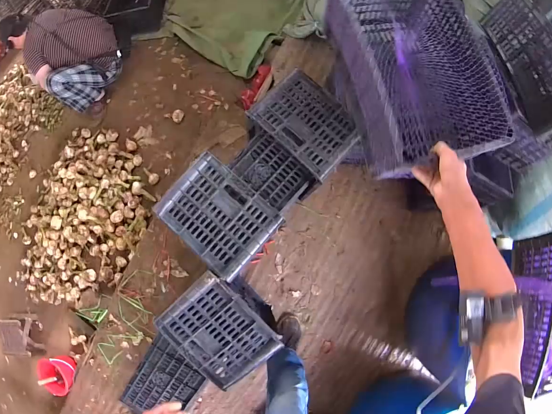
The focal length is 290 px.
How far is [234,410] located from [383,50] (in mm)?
1400

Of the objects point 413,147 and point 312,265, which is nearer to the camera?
point 413,147

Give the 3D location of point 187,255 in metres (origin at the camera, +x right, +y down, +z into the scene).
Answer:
(-0.377, 0.210, 1.199)

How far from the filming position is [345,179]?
3.980 feet

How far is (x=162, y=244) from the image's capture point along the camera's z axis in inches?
45.55

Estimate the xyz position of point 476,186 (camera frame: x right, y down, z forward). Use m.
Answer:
(0.697, -0.062, 0.833)

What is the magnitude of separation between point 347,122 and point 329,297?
0.704m

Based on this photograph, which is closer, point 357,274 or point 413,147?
point 413,147

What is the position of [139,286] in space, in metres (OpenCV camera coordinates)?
(-0.576, 0.347, 1.127)

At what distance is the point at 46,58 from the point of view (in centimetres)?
91.0

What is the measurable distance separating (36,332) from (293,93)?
1.829 m

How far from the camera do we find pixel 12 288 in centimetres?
116.0

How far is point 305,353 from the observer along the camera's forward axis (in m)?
1.112

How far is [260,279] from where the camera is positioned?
1.161 m

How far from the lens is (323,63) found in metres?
1.336

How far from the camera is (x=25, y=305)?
1159 mm

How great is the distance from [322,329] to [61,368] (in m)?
1.293

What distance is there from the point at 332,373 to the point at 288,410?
533 millimetres

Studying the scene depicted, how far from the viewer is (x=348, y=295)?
116.6 centimetres

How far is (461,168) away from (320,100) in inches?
20.19
